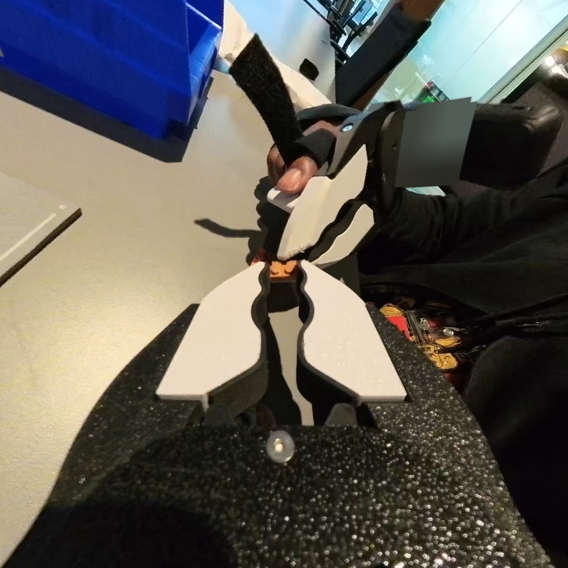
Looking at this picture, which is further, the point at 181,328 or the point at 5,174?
the point at 5,174

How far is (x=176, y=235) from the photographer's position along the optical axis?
17.8 centimetres

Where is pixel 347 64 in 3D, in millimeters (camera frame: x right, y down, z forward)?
(242, -836, 908)

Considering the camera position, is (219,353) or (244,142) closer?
(219,353)

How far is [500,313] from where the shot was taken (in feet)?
0.790

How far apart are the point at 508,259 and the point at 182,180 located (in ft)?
1.203

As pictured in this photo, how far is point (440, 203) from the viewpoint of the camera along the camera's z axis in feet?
1.292

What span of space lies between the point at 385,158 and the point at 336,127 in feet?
0.164

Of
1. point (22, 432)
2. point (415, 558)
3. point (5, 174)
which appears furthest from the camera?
point (5, 174)

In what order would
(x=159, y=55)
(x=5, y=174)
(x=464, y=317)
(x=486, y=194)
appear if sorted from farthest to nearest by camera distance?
(x=486, y=194), (x=464, y=317), (x=159, y=55), (x=5, y=174)

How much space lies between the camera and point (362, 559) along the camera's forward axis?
3.6 centimetres

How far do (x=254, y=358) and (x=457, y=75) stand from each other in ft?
13.234

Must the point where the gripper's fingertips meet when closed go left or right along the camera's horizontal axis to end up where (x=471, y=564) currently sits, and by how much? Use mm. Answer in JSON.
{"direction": "right", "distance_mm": 29}

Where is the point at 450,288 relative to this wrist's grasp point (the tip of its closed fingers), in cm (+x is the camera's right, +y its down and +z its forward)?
(20.1, 1.6, 14.4)

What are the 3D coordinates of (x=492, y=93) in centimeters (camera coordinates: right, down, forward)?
(187.9, -171.7, 214.6)

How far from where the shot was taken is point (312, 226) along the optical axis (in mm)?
145

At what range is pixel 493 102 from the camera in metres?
2.147

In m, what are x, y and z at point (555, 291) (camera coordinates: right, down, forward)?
(0.258, 0.007, 0.227)

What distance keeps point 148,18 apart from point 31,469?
244 mm

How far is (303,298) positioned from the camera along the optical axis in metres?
0.099

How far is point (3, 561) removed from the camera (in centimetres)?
8.0

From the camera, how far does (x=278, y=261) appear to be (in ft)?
0.485

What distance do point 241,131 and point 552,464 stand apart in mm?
430

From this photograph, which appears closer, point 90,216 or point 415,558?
point 415,558

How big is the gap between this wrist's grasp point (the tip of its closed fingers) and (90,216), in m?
0.128

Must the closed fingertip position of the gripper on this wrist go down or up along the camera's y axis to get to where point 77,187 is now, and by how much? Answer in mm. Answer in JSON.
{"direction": "up", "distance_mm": 53}

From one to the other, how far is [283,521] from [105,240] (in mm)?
171
